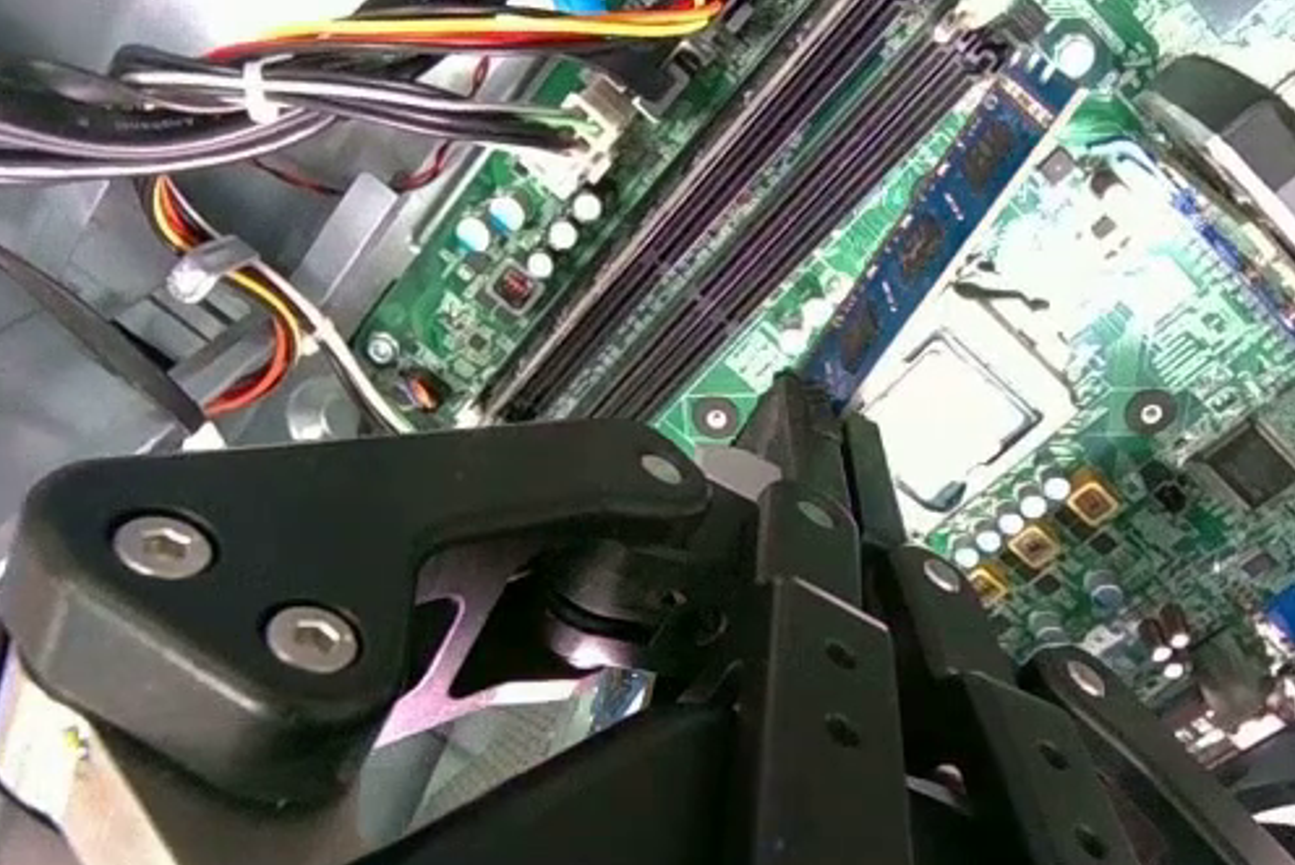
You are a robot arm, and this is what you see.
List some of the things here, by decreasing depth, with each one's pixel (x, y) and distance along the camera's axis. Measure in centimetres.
- multicolored power cable: [171, 218]; 21.8 cm
- black RAM slot: [889, 124]; 21.7 cm

